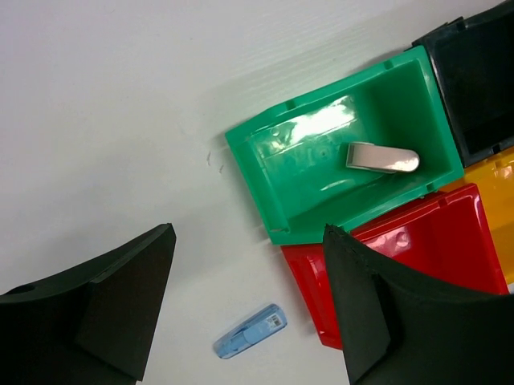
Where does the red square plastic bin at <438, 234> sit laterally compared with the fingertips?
right by 7.9 in

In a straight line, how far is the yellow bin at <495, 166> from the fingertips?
10.1 in

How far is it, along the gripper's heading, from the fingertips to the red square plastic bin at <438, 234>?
3.9 in

